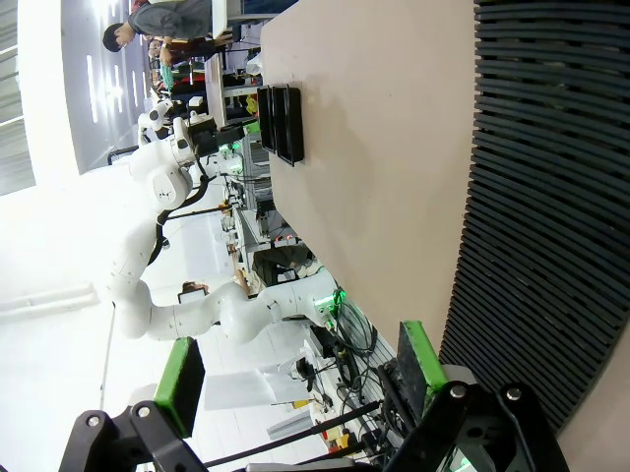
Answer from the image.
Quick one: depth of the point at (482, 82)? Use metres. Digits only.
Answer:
0.257
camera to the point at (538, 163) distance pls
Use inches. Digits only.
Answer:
8.9
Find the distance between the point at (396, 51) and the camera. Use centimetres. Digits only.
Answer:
38.8
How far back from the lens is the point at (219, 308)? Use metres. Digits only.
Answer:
1.093
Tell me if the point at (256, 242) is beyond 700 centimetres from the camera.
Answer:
no
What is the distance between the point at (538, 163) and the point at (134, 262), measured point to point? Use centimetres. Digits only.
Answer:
95.6
